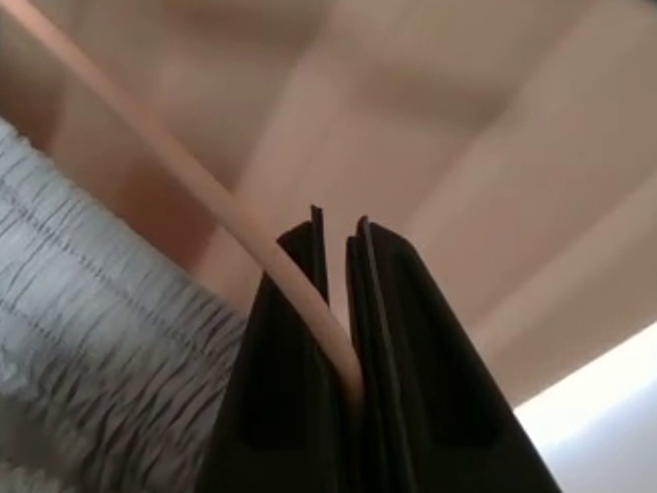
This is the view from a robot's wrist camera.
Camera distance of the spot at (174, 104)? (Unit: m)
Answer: Estimated at 0.449 meters.
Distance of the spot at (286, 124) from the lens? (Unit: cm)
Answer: Its depth is about 49.0 centimeters.
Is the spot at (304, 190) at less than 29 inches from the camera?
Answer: yes
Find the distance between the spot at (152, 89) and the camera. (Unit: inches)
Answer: 17.1 inches from the camera.
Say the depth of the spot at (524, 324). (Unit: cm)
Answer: It's about 84.2 centimeters away.
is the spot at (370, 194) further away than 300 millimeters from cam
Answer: yes
